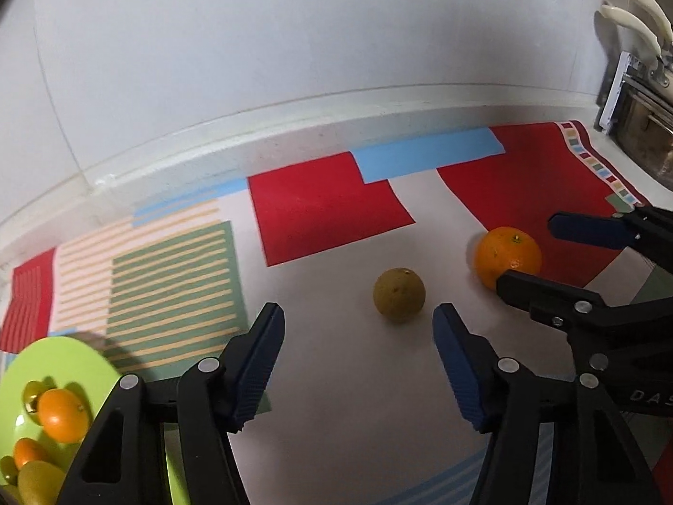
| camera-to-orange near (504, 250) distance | 5.9 inches |
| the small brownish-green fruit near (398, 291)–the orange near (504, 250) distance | 2.6 inches |
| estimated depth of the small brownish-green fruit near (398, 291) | 5.6 inches |
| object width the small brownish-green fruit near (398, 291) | 1.1 inches |
